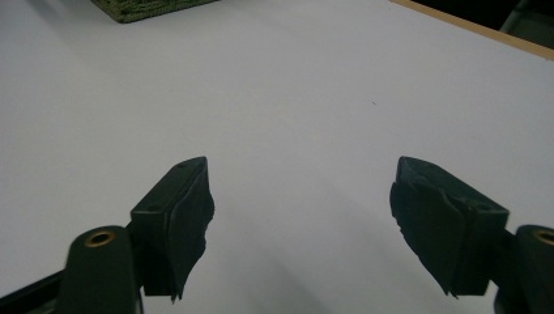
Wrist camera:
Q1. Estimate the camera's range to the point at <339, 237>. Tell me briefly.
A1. About 154 millimeters from the camera.

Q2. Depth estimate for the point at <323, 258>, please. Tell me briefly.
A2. Maybe 145 millimeters.

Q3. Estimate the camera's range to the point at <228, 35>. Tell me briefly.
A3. 300 millimeters from the camera.

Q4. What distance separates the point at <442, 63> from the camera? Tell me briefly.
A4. Roughly 294 millimeters from the viewpoint.

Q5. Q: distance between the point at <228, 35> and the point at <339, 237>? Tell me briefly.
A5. approx 241 millimeters

